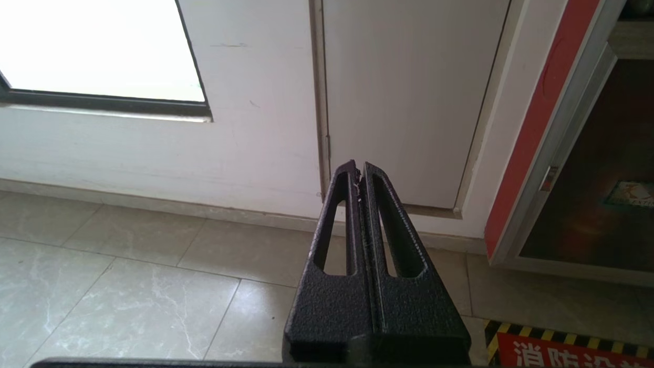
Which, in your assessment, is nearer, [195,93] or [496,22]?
[496,22]

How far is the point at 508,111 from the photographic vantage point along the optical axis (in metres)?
1.01

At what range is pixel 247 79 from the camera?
1132 millimetres

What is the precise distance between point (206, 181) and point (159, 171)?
0.726 ft

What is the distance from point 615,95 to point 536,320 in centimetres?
79.6

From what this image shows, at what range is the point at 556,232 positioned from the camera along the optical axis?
1039mm

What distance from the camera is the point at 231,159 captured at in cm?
137.0

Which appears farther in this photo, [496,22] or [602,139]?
[496,22]

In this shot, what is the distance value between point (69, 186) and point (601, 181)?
7.221 ft

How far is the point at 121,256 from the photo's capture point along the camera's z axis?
1.49 m

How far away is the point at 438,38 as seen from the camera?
960 millimetres

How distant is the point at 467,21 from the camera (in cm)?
91.8

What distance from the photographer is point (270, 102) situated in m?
1.17

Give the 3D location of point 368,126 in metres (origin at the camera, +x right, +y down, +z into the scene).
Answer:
(0.142, -0.197, 1.186)

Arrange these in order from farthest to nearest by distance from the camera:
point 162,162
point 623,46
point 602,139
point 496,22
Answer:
point 162,162, point 496,22, point 602,139, point 623,46

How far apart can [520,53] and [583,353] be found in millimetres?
966

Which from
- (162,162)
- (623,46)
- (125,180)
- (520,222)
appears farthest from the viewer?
(125,180)

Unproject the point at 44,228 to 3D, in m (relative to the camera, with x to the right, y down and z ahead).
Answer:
(-1.363, 0.217, 1.640)

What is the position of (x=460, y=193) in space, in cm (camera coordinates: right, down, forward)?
(50.1, 3.6, 128.1)

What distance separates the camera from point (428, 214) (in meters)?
1.34

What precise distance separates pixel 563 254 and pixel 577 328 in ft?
0.94

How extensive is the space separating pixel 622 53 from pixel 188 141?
1339 mm

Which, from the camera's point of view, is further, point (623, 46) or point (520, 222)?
point (520, 222)
